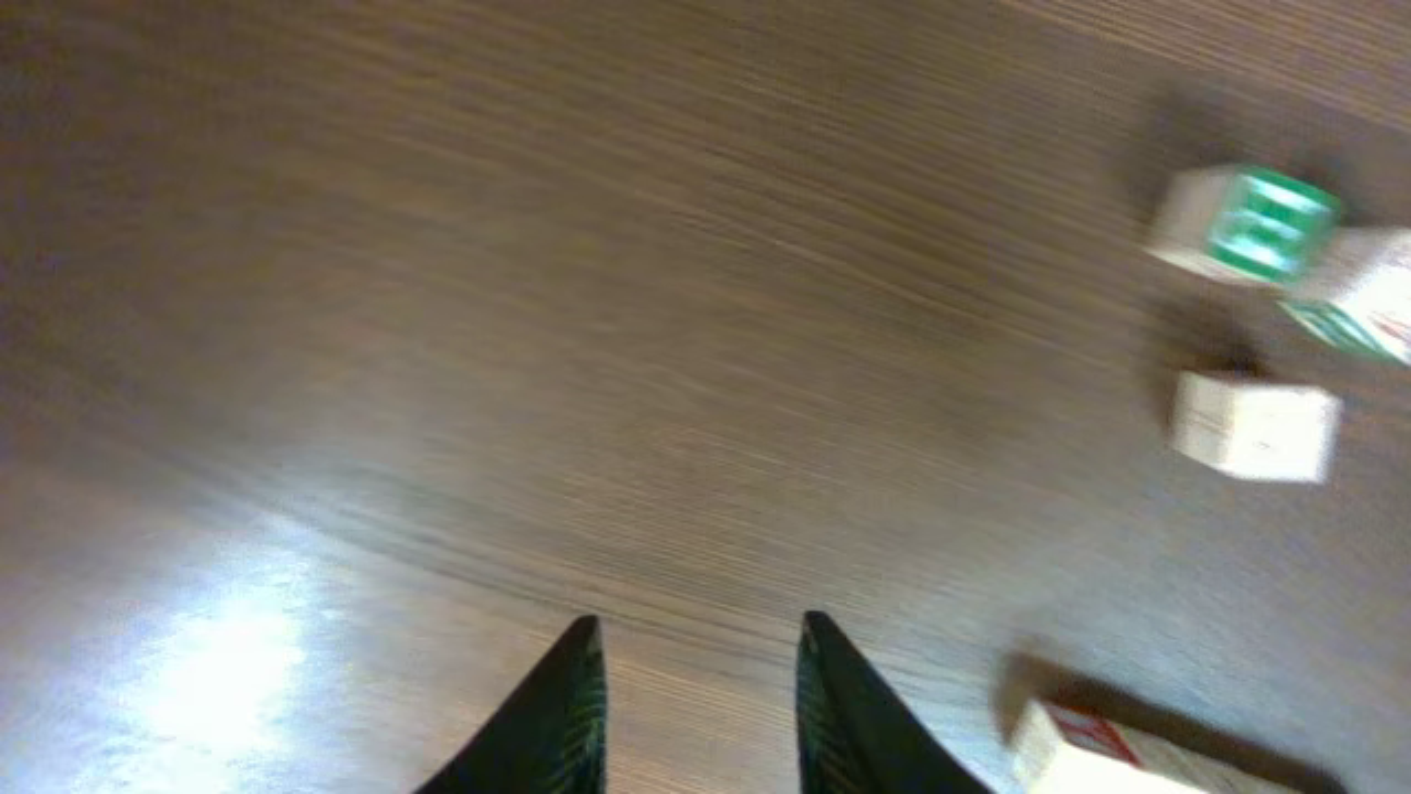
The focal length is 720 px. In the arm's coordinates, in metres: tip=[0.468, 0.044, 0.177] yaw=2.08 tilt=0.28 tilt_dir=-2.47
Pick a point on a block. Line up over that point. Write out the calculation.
Block: pixel (1251, 426)
Going straight down, the gripper lands at: (727, 400)
Gap right in the picture: about 0.177 m
Gap up in the picture: about 0.000 m
Picture right, in the arm's axes = (cos(yaw), sin(yaw)) = (cos(2.08), sin(2.08)) = (-0.487, 0.873)
Picture up, in the arm's axes = (-sin(yaw), cos(yaw)) = (-0.873, -0.487)
Move = gap right * picture right + gap up * picture up = 0.177 * (-0.487, 0.873) + 0.000 * (-0.873, -0.487) = (-0.086, 0.155) m
Target = tip + move = (0.468, 0.044) + (-0.086, 0.155) = (0.382, 0.199) m
Distance to move = sqrt((-0.086)^2 + 0.155^2) = 0.177 m
Lined up before moving (within 0.02 m)? 0.177 >= 0.02, so no
